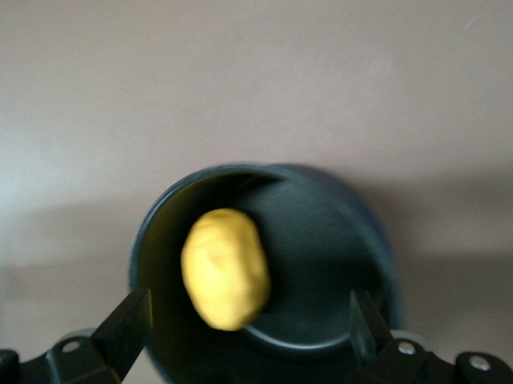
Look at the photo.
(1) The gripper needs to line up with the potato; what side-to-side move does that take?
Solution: Something like 2.6 cm to the left.
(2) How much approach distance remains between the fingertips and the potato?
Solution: It's 8.0 cm.
